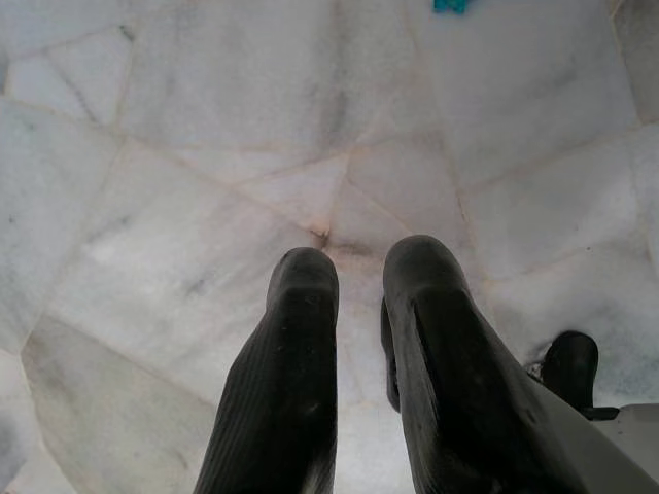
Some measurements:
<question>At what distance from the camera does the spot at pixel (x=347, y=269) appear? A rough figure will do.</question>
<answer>65 centimeters from the camera.</answer>
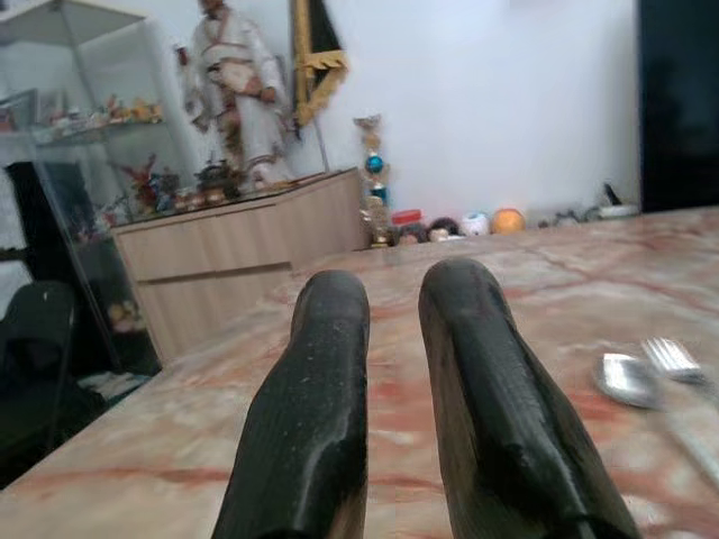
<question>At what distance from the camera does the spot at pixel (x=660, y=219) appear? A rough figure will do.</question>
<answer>86 centimeters from the camera.</answer>
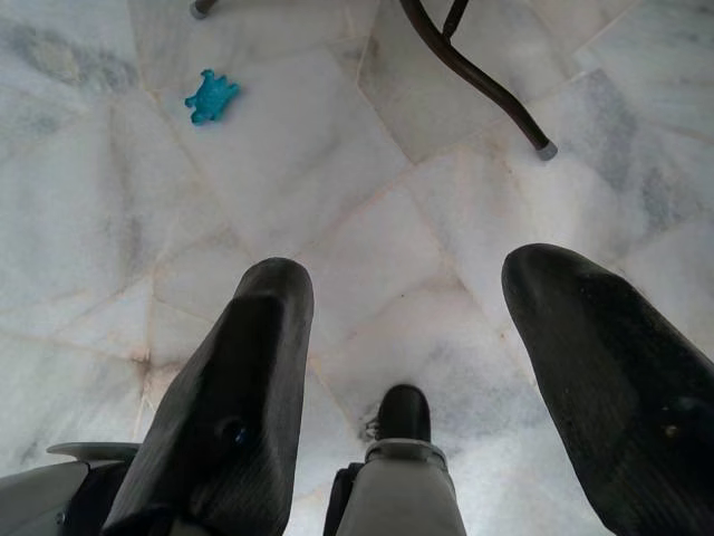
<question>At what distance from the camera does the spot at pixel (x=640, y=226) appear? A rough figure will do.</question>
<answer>67 centimeters from the camera.</answer>
